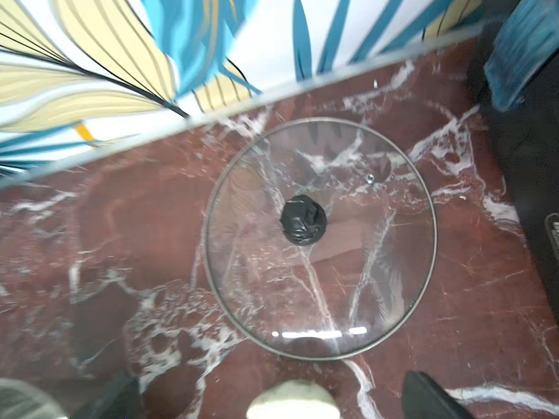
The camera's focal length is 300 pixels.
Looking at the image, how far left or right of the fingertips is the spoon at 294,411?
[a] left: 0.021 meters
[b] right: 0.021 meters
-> b
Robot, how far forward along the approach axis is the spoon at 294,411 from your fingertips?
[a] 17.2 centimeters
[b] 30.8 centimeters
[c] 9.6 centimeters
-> c
